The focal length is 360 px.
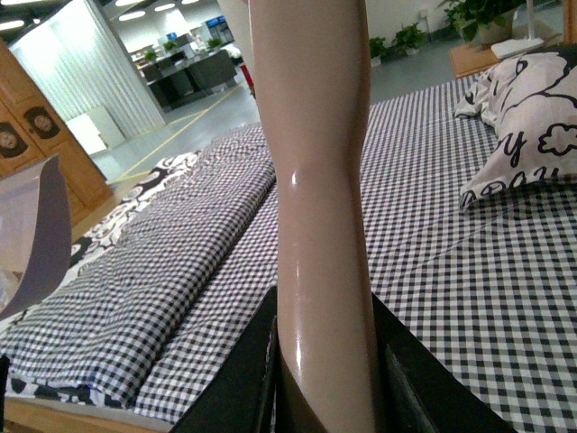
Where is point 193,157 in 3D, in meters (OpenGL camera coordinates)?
(-0.521, 0.347, -1.963)

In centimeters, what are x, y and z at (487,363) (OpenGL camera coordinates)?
(28.4, -20.5, -50.9)

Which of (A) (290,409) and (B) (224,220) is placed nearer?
(A) (290,409)

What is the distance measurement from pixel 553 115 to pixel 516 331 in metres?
0.432

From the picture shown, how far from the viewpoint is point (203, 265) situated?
0.951 meters

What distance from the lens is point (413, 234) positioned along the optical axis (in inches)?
31.26

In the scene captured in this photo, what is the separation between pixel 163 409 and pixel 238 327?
20.7 cm

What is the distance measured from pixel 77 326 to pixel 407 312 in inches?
31.25

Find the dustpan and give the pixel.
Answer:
[32, 230]

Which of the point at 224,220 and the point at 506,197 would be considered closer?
the point at 506,197

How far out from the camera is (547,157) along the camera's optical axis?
2.238 feet

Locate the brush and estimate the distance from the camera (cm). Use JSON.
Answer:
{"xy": [315, 162], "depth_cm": 9.5}

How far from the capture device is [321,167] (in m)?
0.094

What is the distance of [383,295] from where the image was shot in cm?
68.4

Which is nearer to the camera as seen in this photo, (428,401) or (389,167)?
(428,401)

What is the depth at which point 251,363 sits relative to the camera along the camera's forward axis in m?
0.069

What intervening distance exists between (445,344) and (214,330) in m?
0.474

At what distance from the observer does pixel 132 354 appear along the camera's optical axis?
747 mm

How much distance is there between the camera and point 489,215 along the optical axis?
0.749 meters
